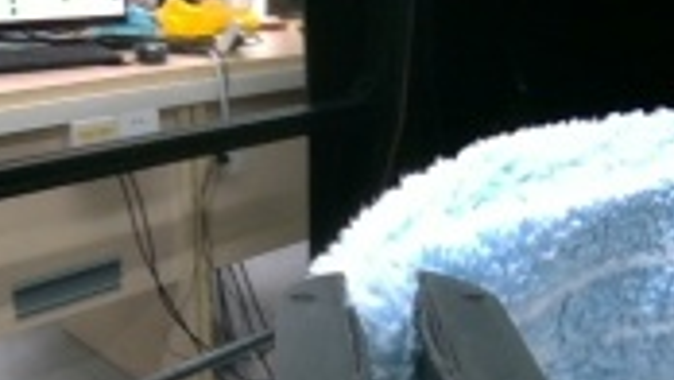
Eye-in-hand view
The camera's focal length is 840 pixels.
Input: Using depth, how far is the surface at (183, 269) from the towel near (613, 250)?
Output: 1.54 meters
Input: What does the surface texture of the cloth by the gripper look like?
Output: It looks fluffy, with a fuzzy, looped pile.
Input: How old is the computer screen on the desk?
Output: The photo can't show how old the screen is.
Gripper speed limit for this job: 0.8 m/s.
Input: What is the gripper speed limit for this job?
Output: 0.8 m/s
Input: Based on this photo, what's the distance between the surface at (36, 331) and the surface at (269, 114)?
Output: 1.13 meters
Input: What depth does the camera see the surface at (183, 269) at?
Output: 1.63 meters
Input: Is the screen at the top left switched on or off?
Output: It looks switched on, since it is lit up bright white.
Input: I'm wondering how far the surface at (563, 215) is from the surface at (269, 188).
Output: 1.62 meters
